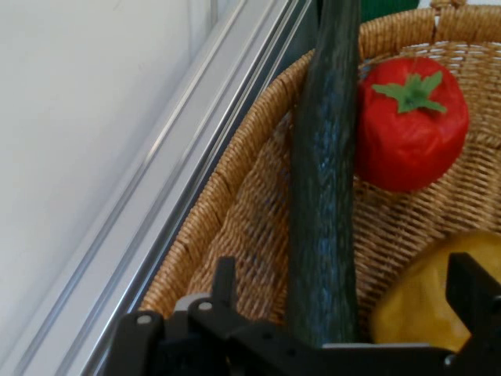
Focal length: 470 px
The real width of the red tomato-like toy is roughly 5.8 cm.
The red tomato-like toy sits 25.7 cm from the camera.
